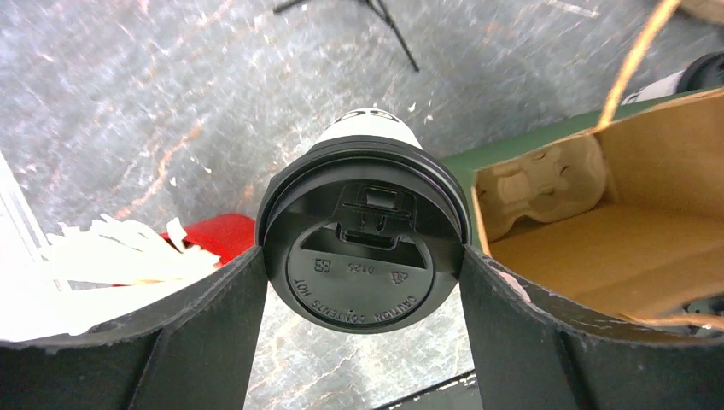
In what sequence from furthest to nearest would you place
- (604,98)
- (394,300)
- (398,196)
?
1. (604,98)
2. (394,300)
3. (398,196)

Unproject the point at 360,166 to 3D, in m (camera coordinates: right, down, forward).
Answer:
(-0.002, -0.014, 0.129)

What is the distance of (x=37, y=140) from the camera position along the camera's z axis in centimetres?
46.0

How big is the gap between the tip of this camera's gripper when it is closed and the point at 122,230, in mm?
202

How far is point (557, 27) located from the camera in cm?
45.3

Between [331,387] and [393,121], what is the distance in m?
0.427

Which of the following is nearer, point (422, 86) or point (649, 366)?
point (649, 366)

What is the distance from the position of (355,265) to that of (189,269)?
21.6cm

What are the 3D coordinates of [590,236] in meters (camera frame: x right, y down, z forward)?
(0.214, 0.029, 0.353)

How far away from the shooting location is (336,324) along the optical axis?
0.520ft

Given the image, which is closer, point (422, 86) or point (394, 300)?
point (394, 300)

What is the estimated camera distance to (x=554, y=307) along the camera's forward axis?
0.083m

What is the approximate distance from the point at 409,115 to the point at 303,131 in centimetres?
13.4

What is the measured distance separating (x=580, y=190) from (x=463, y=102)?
175mm

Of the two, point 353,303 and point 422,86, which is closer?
point 353,303

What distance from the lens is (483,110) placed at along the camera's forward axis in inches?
18.17

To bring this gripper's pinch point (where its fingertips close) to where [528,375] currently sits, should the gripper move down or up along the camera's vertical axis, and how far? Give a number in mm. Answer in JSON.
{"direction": "down", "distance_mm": 19}

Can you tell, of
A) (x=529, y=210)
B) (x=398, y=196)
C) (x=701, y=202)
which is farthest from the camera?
(x=529, y=210)

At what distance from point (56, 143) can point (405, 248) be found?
52.7 centimetres

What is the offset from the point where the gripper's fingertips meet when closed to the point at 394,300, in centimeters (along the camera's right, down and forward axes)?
(1.3, 2.0, 0.1)

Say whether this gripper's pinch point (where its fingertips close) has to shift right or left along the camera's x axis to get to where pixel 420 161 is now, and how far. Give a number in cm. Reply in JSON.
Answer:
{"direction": "right", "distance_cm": 2.1}

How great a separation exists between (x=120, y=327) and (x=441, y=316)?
0.457 m

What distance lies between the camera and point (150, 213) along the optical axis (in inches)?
18.51

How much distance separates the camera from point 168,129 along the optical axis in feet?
1.510

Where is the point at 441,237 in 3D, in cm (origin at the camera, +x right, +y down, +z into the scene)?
(2.7, 1.1, 13.4)

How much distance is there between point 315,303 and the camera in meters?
0.153

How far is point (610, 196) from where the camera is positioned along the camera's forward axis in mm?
425
